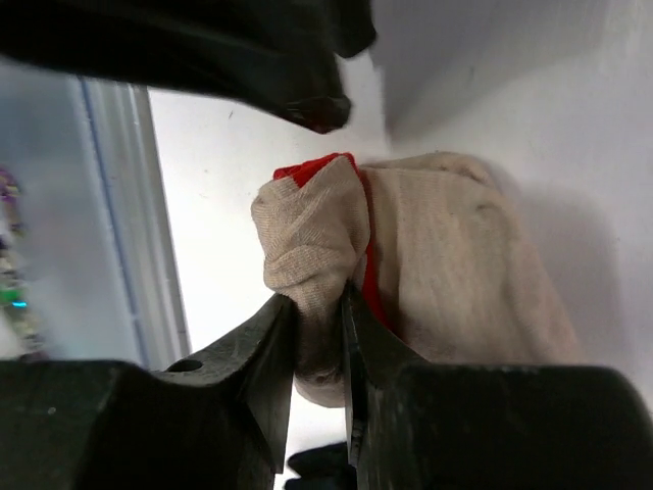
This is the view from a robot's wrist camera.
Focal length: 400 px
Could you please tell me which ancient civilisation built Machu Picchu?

The Inca

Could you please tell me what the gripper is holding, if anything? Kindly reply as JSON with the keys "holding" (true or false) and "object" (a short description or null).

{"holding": true, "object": "beige fabric item with red parts"}

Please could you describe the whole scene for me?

A black two-fingered gripper reaches in from the bottom of the view over a white surface, pinching a bunched beige fabric item with red parts. A dark, blurry object looms at the top, close to the camera. On the left there is a greyish panel-like area with a pale edge, and some blurry colourful items beyond it.

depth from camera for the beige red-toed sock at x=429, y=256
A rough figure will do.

About 5 inches.

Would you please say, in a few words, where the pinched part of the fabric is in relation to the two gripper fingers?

Between the two fingers

